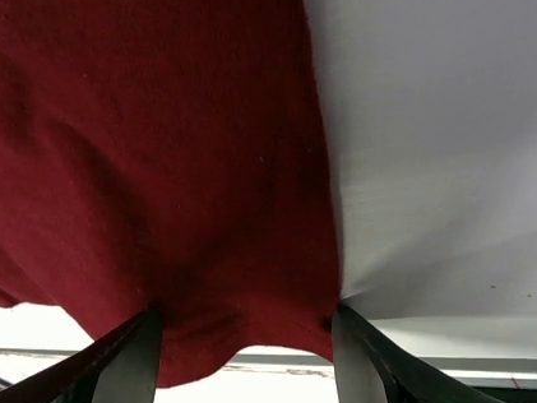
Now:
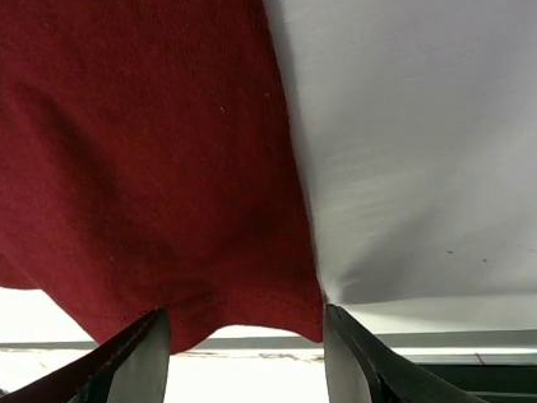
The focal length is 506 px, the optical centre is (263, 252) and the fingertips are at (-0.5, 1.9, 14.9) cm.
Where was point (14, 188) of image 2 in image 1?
[44, 217]
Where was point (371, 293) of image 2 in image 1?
[394, 308]
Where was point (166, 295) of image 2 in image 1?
[191, 321]
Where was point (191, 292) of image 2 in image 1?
[216, 317]
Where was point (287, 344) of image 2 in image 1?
[311, 362]
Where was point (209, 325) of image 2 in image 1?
[232, 348]
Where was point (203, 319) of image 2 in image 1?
[226, 343]
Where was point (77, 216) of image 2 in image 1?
[104, 248]
